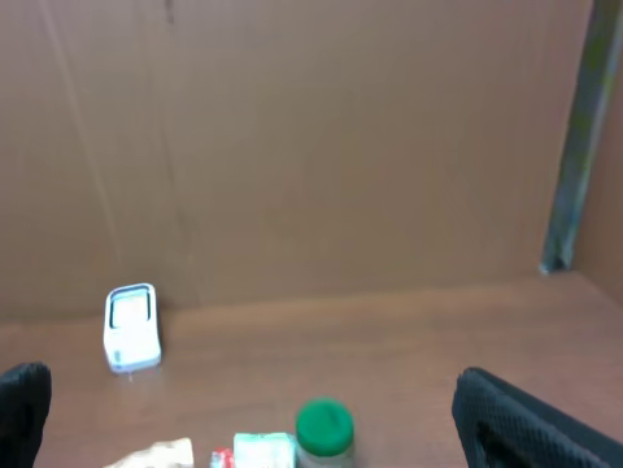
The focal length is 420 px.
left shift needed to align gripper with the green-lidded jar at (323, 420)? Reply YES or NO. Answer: NO
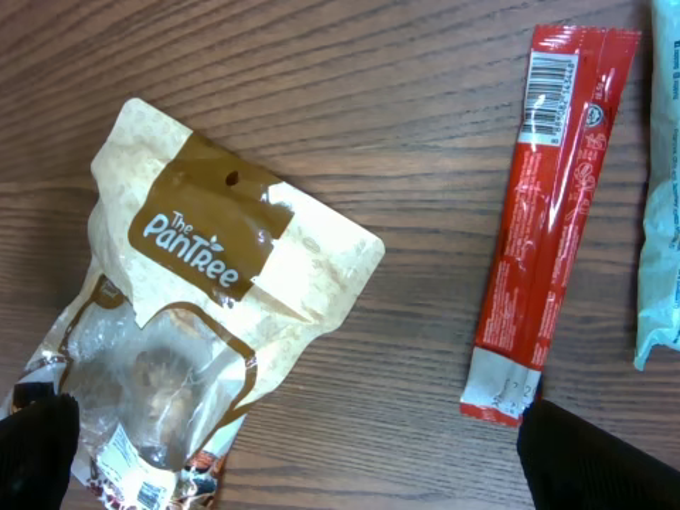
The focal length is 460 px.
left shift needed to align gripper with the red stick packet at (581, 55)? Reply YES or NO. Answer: NO
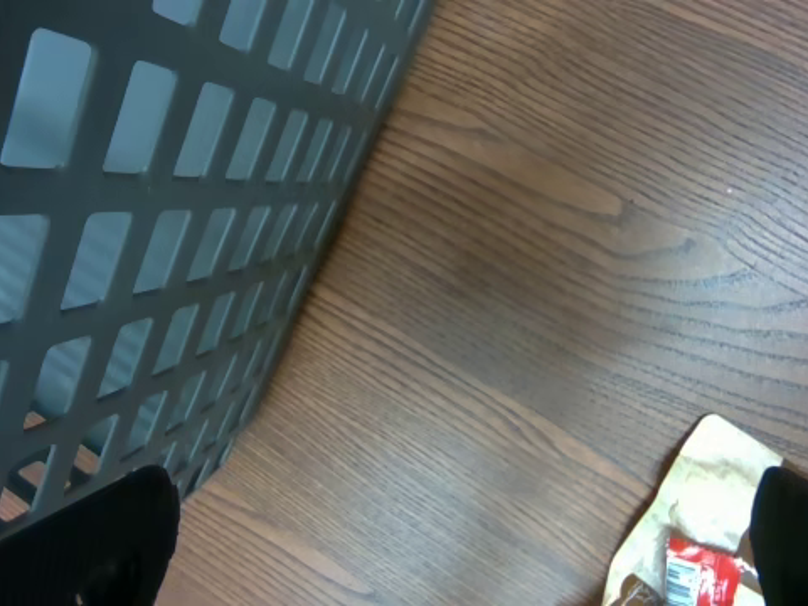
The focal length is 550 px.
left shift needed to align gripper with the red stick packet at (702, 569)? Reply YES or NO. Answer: NO
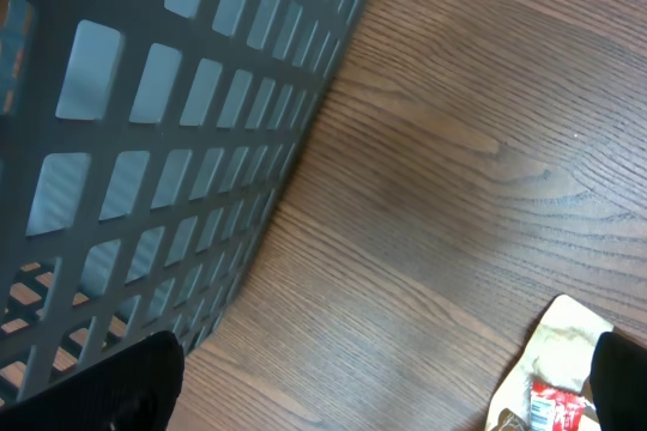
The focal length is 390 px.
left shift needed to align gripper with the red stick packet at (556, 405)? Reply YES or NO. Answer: NO
